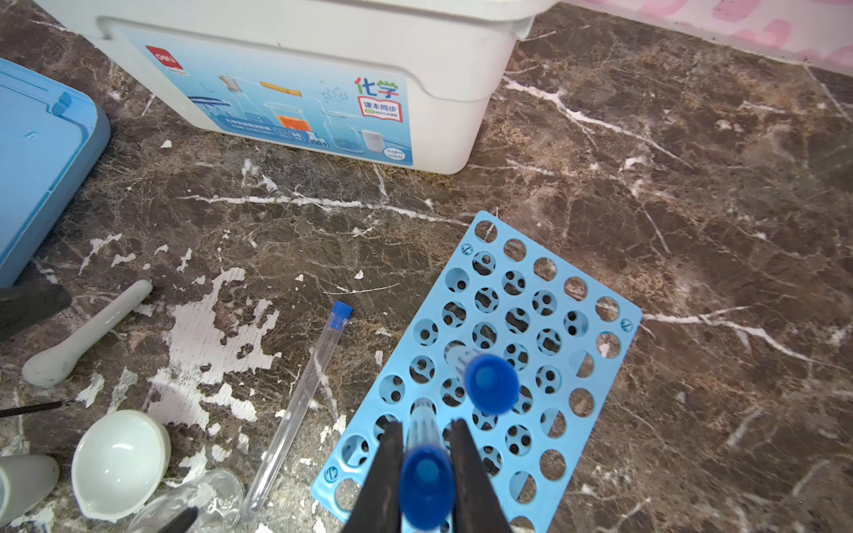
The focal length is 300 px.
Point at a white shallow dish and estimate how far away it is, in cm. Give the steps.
Position in the image: (122, 452)
Endpoints: (79, 441), (154, 490)
Apparent size = sqrt((154 - 79)^2 + (490 - 441)^2) = 90 px
True size ≈ 6.4 cm
Distance from the camera = focal length * true size / apparent size = 300 * 6.4 / 90 = 21.3 cm
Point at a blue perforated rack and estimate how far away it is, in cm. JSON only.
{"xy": [511, 302], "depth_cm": 19.5}
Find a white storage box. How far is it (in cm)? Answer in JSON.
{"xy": [360, 78], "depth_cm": 17.9}
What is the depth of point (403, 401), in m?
0.18
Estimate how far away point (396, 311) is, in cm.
25.6
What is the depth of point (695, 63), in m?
0.32
